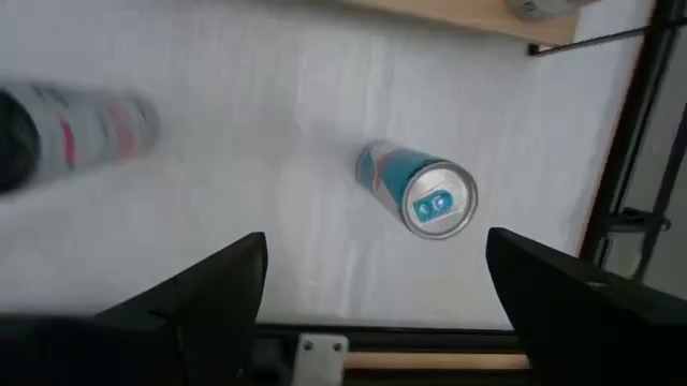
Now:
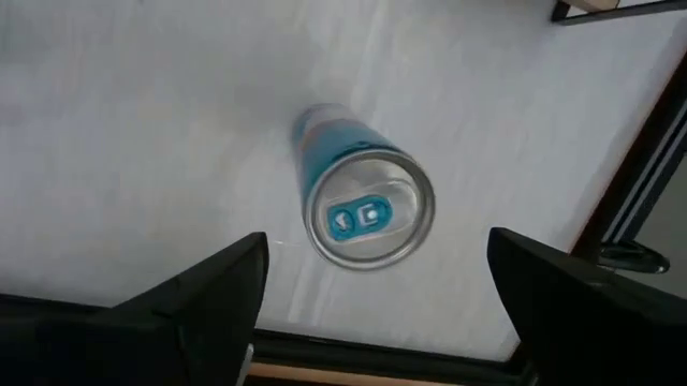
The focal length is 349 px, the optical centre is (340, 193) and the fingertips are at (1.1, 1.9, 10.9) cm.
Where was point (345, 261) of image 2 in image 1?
[428, 235]
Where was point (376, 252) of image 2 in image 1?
[446, 227]
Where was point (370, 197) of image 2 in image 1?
[438, 192]
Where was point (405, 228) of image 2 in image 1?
[461, 208]
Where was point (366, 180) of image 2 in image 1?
[433, 183]
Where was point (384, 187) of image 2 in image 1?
[445, 185]
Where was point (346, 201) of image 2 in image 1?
[423, 197]
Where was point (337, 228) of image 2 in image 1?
[421, 215]
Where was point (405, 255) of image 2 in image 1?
[464, 226]
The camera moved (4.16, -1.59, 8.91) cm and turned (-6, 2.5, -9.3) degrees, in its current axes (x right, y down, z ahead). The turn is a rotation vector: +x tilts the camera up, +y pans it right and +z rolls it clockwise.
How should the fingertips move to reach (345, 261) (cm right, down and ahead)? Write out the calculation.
Same point in image 1: (428, 235)
Lens distortion: small
Corrected for the turn = (428, 235) rotated by (6, -2.5, 9.3) degrees = (406, 210)
Shift in x = 406 - 345 = 61 px
Pixels from centre = 406 - 340 = 66 px
Depth = (focal length × move right - pixels from centre × move ahead) / shift = (349 × 4.16 - 66 × 8.91) / 61 = (1451.84 - 588.06) / 61 = 863.78 / 61 = 14.2 cm
Right of the camera = (x - centre x) × depth / focal length = (345 - 340) × 14.2 / 349 = 0.2 cm
Down from the camera = (y - centre y) × depth / focal length = (261 - 193) × 14.2 / 349 = 2.8 cm
From the fingertips = (right, down, depth) - fingertips = (0.2, 2.8, 14.2) - (1.1, 1.9, 10.9) = (-0.9, 0.9, 3.3) cm
Is that point where the fingertips would close? no
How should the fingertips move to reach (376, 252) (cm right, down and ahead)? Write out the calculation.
Same point in image 1: (446, 227)
Lens distortion: small
Corrected for the turn = (446, 227) rotated by (6, -2.5, 9.3) degrees = (425, 205)
Shift in x = 425 - 376 = 49 px
Pixels from centre = 425 - 340 = 85 px
Depth = (focal length × move right - pixels from centre × move ahead) / shift = (349 × 4.16 - 85 × 8.91) / 49 = (1451.84 - 757.35) / 49 = 694.49 / 49 = 14.2 cm
Right of the camera = (x - centre x) × depth / focal length = (376 - 340) × 14.2 / 349 = 1.5 cm
Down from the camera = (y - centre y) × depth / focal length = (252 - 193) × 14.2 / 349 = 2.4 cm
From the fingertips = (right, down, depth) - fingertips = (1.5, 2.4, 14.2) - (1.1, 1.9, 10.9) = (0.4, 0.5, 3.3) cm
Is that point where the fingertips would close? no
